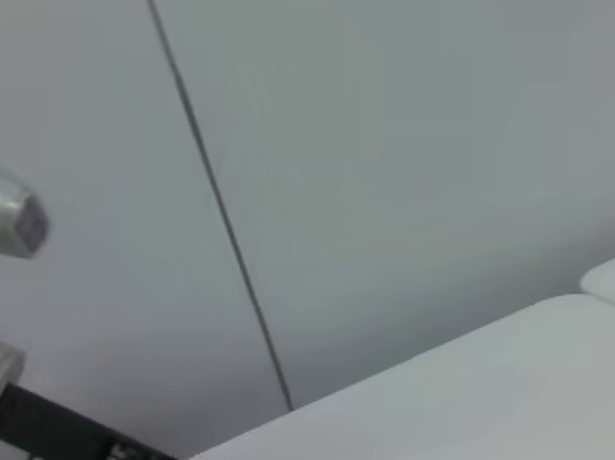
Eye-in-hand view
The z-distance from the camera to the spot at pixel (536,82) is 841 mm.
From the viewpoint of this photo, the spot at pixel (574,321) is 769 mm away.
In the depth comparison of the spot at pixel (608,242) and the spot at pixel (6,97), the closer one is the spot at pixel (6,97).
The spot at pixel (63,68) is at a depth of 744 mm.
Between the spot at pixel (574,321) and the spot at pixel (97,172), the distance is 334 mm.
